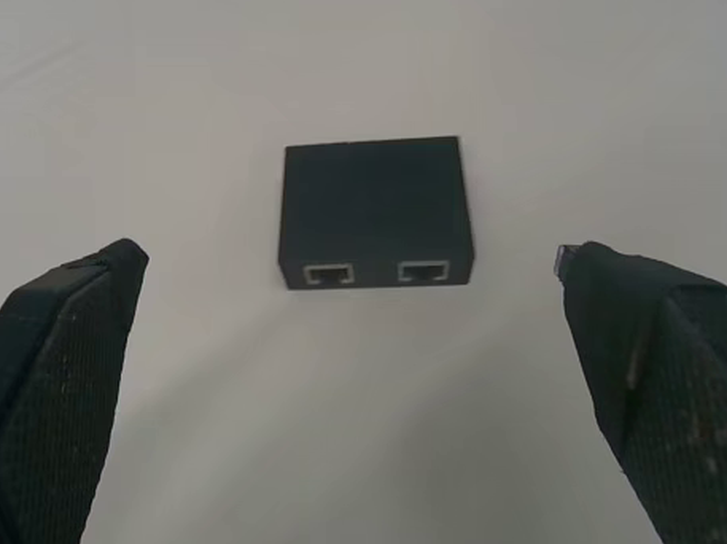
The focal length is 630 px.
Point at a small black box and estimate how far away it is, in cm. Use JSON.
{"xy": [379, 213], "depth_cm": 17.4}
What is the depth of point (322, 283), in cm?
17.3
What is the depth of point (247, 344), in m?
0.165
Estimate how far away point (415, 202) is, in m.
0.174
